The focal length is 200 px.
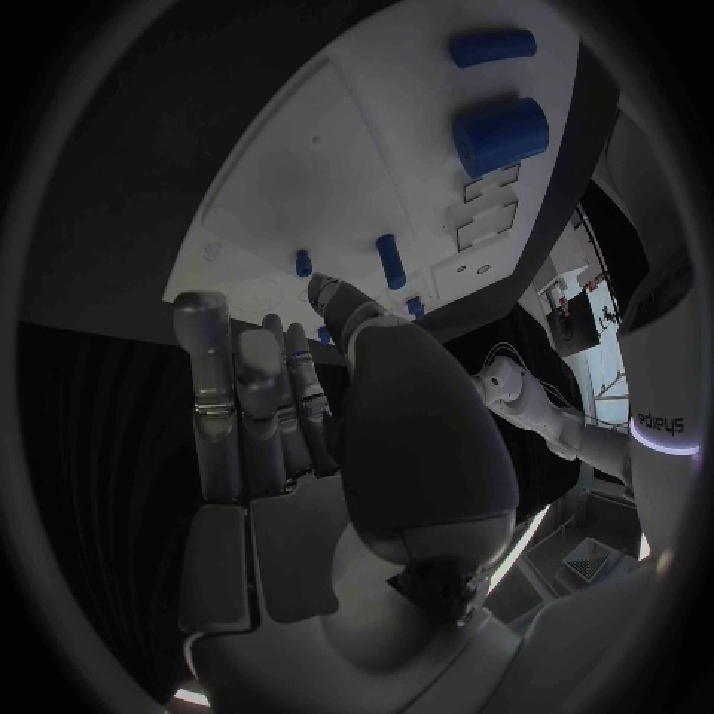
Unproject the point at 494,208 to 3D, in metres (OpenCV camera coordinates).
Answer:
(0.132, -0.109, 0.138)

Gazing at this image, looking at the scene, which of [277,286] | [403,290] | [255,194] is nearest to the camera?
[255,194]

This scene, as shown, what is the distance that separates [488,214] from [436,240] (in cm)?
6.2

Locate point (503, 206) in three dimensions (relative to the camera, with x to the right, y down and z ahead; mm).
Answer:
(139, -110, 132)

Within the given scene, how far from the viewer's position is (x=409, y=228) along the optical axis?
0.514ft

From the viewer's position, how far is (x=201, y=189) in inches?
3.59

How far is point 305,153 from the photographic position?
84 mm

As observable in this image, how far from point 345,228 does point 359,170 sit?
4.1 centimetres

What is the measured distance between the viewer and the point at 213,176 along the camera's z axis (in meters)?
0.089

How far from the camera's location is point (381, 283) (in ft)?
0.777

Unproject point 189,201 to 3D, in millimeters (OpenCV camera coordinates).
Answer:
(-110, -84, 93)

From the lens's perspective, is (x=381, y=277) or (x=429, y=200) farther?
(x=381, y=277)

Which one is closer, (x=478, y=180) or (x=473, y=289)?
(x=478, y=180)

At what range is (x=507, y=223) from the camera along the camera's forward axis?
0.496 ft

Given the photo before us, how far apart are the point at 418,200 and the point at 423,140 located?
0.048 metres

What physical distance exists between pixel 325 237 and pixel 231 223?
69mm

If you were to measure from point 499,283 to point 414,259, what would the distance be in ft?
0.918

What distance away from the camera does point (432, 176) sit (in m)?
0.124

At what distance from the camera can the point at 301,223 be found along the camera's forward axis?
0.124 m

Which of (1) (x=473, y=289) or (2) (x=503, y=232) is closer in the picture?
(2) (x=503, y=232)

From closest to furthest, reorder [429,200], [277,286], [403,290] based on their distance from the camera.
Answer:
[429,200]
[277,286]
[403,290]

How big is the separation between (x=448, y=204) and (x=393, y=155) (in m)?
0.077

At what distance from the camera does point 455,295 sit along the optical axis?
0.334 metres
